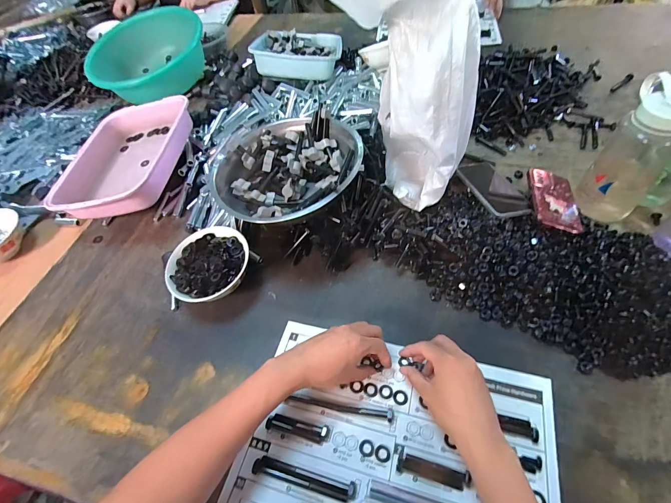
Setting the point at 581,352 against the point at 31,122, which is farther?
the point at 31,122

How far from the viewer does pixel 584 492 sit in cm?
37.8

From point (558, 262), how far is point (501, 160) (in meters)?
0.303

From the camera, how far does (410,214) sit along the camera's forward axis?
2.080 feet

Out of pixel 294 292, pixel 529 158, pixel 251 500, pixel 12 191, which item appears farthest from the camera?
pixel 12 191

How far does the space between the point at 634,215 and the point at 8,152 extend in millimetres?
1431

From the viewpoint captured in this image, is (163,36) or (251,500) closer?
(251,500)

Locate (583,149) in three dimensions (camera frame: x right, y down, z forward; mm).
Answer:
(528, -218, 713)

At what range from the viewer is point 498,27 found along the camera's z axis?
3.542ft

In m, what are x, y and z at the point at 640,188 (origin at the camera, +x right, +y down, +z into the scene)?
(0.505, -0.104, 0.554)

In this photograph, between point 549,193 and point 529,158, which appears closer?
point 549,193

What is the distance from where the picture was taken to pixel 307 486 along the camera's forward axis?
0.405 m

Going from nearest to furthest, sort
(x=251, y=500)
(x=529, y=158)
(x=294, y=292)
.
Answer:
(x=251, y=500) → (x=294, y=292) → (x=529, y=158)

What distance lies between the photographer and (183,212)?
72.4 cm

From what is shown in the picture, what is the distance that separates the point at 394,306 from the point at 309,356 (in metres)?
0.199

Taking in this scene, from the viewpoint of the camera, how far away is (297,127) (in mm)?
634

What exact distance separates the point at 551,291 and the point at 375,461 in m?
0.333

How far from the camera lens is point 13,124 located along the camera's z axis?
0.965 metres

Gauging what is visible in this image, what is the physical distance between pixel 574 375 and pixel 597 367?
31 mm

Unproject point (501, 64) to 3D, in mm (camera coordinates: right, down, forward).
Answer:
(385, -435, 777)

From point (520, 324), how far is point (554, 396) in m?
0.100

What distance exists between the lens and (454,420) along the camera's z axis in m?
0.355

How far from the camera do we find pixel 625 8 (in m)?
1.076
